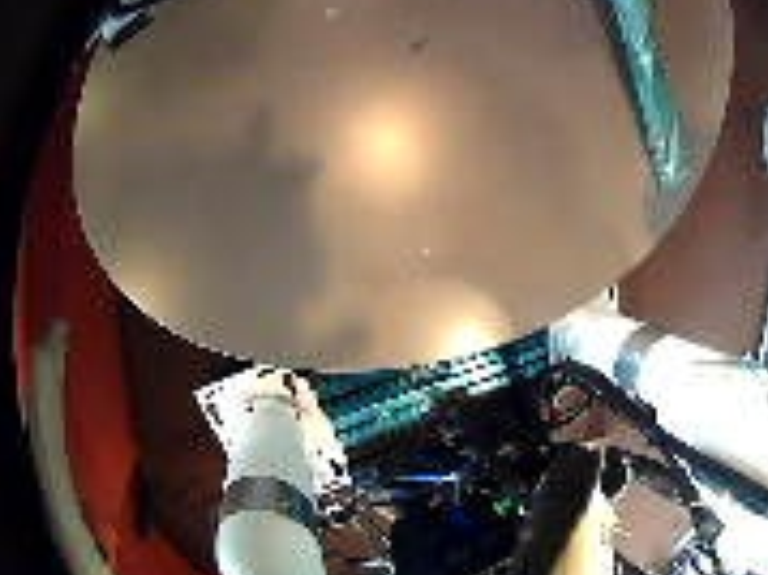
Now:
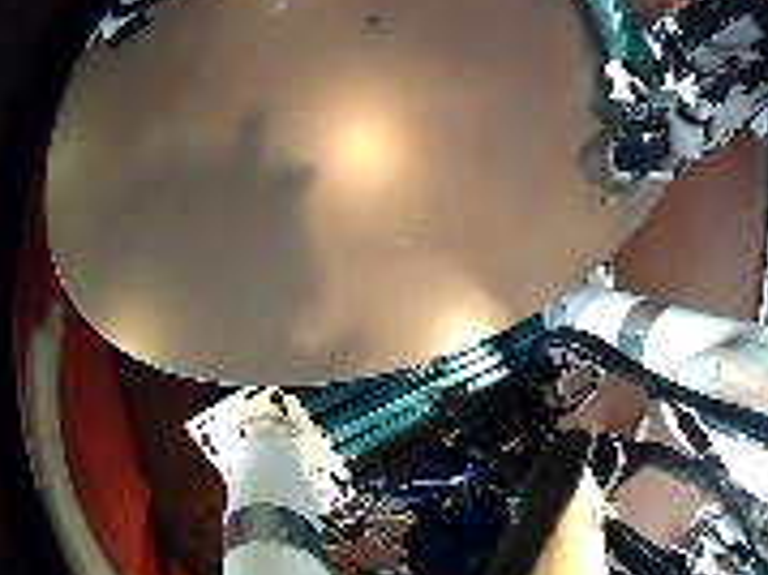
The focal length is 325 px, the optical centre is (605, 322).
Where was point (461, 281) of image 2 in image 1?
[472, 289]
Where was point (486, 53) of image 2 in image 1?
[519, 79]
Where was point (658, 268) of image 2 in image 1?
[662, 298]
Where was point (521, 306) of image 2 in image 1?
[527, 320]
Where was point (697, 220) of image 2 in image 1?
[705, 251]
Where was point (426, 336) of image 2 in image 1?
[434, 339]
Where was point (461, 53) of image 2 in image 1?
[496, 77]
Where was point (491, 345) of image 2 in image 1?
[494, 354]
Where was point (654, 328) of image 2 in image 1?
[651, 351]
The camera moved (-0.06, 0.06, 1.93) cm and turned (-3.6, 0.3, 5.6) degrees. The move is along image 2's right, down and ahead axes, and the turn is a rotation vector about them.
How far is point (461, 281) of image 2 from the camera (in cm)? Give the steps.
Same point in image 1: (472, 289)
Lens distortion: too large to triangulate
Depth by eye ≈ 28.8 cm
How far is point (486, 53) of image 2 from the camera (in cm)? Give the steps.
Same point in image 1: (519, 79)
Lens distortion: too large to triangulate
Depth by eye ≈ 23.0 cm
